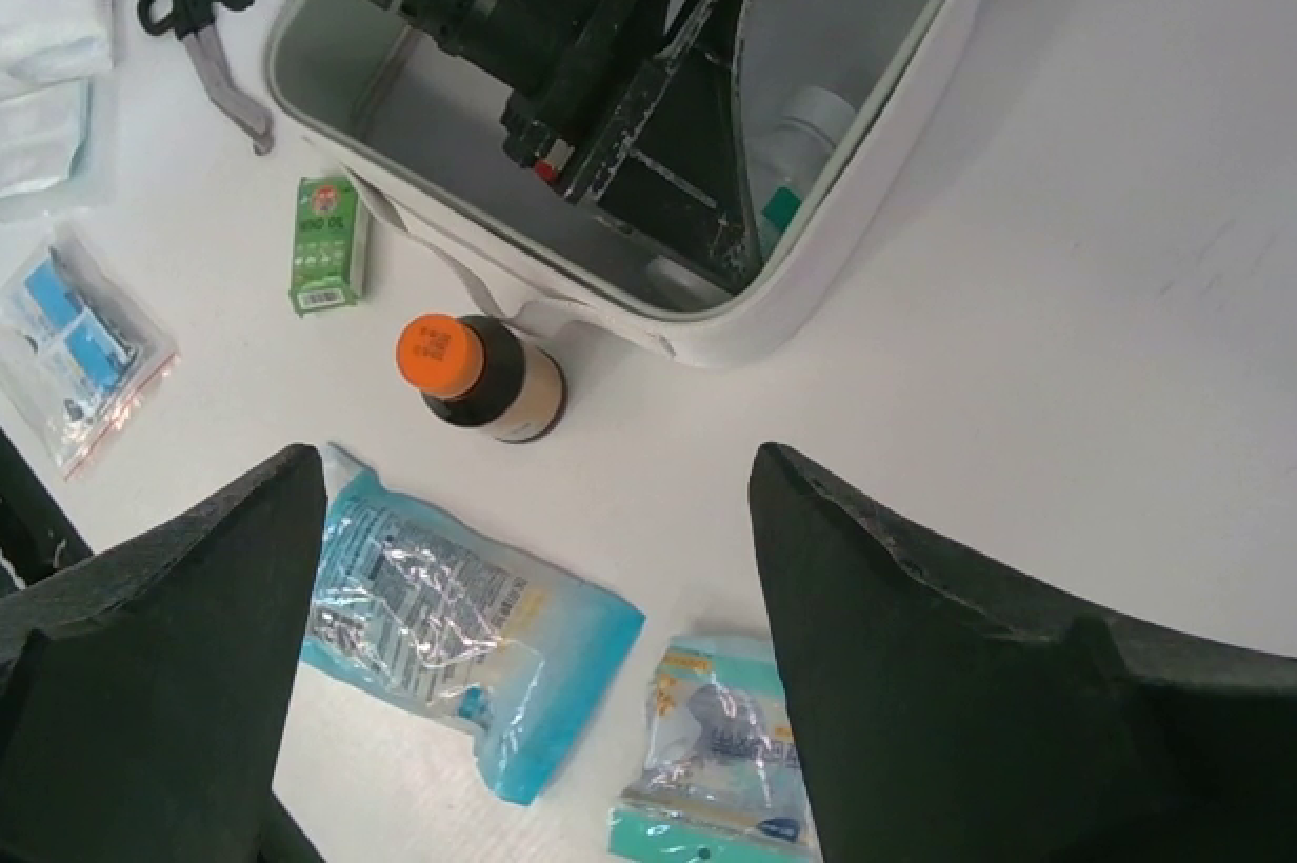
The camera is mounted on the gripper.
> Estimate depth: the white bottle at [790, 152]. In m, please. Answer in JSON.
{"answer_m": 0.353}
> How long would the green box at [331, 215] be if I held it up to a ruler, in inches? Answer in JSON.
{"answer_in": 2.6}
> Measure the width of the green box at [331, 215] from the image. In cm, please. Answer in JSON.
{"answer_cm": 3.8}
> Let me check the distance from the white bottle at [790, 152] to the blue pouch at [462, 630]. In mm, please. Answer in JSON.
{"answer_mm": 238}
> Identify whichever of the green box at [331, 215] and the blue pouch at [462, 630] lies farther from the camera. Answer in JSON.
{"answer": "green box"}
